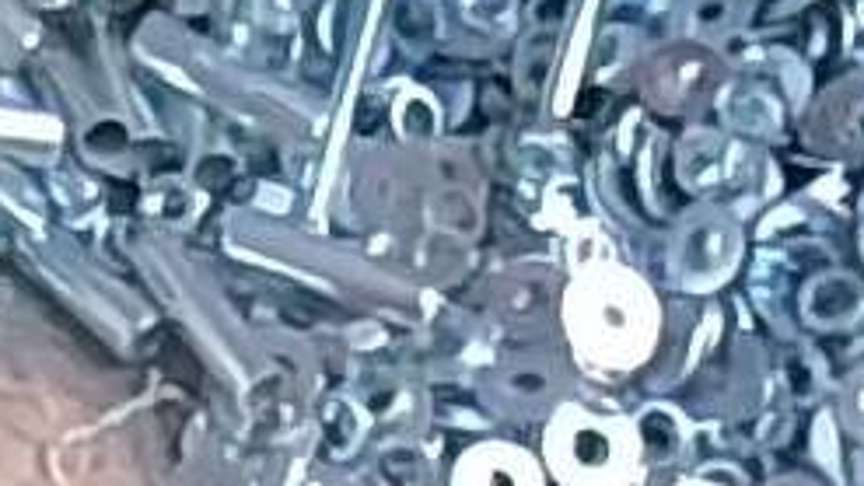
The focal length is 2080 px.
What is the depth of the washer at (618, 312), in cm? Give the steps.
Opposite edges: (613, 260), (613, 379)
Physical span ≈ 2.3 cm
Apparent span = 379 - 260 = 119 px
Distance = focal length × physical span / apparent span = 2080 × 2.3 / 119 = 40.2 cm
